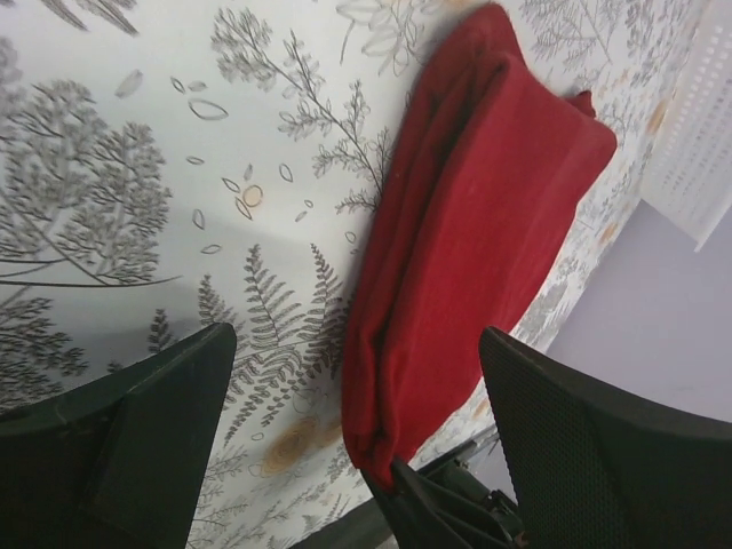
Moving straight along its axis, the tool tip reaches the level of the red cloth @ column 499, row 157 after 3 in.
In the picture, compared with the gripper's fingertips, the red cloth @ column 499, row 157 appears higher.
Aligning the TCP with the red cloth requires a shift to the right.
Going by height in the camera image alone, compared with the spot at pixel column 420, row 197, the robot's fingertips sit lower.
